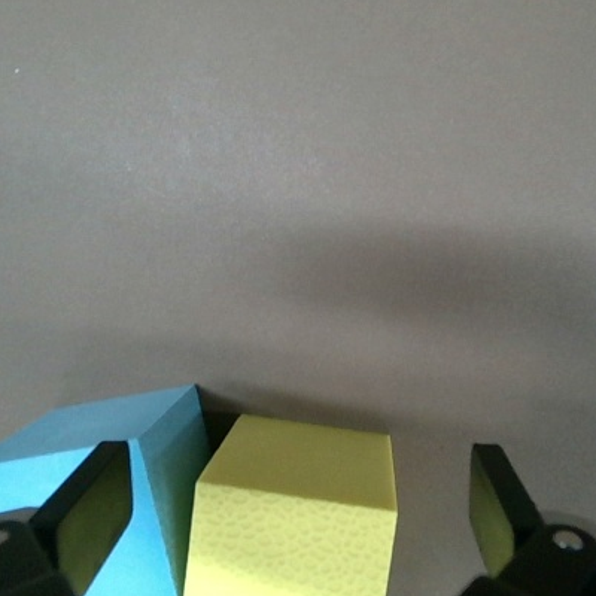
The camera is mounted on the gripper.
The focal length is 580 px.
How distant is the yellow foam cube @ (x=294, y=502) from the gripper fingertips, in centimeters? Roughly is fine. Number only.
1

